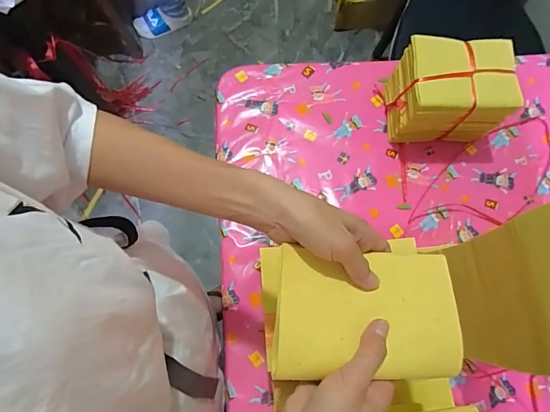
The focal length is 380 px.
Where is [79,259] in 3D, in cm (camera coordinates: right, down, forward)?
(-13.6, 3.7, 26.5)

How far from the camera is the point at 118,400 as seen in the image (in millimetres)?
271

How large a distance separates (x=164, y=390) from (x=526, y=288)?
1.268 feet

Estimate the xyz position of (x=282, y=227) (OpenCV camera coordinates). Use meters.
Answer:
(0.006, 0.018, 0.314)

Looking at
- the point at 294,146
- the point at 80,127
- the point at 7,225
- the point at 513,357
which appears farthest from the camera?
the point at 294,146

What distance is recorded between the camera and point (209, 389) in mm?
462

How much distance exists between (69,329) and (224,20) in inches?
62.72

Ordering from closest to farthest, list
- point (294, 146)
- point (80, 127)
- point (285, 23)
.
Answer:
point (80, 127) < point (294, 146) < point (285, 23)

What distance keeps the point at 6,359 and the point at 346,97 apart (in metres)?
0.644

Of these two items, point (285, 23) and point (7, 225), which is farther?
point (285, 23)

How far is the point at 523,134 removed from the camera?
0.698 meters

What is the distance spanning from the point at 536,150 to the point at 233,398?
2.219 feet

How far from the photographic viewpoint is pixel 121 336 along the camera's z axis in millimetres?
277

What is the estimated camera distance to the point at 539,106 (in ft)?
2.349

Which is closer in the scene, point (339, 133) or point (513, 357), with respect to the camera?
point (513, 357)

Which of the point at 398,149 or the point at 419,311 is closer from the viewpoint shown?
the point at 419,311

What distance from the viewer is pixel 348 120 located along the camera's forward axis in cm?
69.5

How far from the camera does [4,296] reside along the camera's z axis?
0.193 m

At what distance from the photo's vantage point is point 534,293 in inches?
15.83

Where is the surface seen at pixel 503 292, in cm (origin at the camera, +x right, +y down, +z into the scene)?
(26.8, 10.1, 44.5)

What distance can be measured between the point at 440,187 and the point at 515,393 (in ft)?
1.133

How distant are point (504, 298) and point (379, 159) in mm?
314

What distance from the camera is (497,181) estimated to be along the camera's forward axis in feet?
2.234
